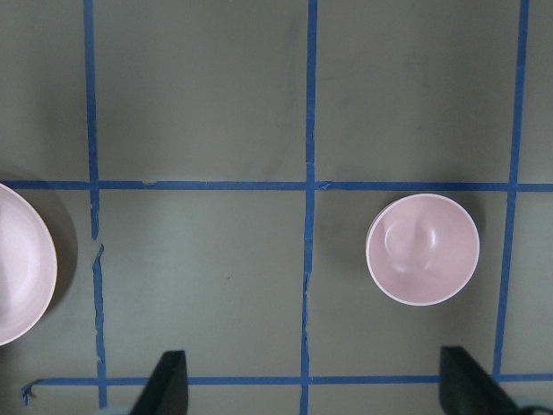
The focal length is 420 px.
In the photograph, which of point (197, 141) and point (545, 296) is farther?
point (545, 296)

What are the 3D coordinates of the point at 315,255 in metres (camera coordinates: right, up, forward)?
(0.046, -0.057, 0.488)

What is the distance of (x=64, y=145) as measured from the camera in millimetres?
462

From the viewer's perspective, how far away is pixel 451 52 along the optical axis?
1.512 ft

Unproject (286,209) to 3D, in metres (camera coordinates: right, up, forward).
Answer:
(0.011, -0.002, 0.479)

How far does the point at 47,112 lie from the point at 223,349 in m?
0.335

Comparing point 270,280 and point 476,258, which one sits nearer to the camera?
point 476,258

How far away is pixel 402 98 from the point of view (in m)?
0.466

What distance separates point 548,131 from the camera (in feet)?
1.561

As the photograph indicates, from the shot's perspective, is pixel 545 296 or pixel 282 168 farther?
pixel 545 296

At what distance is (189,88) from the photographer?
458 mm

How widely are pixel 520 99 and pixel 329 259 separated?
0.931 feet

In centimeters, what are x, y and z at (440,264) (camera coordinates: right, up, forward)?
(18.8, -6.6, 47.6)

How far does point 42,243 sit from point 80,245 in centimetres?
3.8

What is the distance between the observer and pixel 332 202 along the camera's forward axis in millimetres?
481

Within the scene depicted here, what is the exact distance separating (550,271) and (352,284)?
0.794ft

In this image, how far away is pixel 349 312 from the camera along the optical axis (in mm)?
500

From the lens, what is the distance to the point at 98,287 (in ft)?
1.588

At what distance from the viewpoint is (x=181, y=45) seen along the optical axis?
1.482ft

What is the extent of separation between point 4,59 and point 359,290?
0.473 metres

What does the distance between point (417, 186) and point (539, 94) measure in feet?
0.561
